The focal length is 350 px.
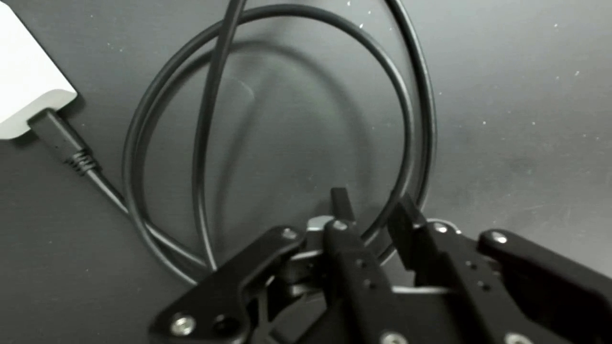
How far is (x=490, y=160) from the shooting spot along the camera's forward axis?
0.651ft

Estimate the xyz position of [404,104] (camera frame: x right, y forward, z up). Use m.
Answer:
(0.051, 0.187, 0.037)

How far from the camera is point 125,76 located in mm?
173

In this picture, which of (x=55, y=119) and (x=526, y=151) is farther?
(x=526, y=151)

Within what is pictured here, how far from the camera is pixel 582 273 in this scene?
0.335 feet

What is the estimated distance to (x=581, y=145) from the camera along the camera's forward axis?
204mm

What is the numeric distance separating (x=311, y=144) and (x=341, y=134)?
0.65 inches

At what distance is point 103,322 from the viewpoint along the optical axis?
18.1 cm

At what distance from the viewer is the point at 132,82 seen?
17.3 cm

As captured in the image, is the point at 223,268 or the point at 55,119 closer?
the point at 223,268

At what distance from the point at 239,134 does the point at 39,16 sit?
0.11 m

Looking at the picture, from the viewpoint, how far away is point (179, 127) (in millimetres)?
178

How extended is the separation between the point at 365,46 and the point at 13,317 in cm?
22.6

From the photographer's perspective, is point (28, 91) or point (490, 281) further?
point (28, 91)

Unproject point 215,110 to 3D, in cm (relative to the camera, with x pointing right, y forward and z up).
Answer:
(-4.7, 17.9, 3.2)

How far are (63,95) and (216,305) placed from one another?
0.457ft

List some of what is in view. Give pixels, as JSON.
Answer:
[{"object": "black cable", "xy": [200, 138]}]

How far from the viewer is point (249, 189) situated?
0.605 feet
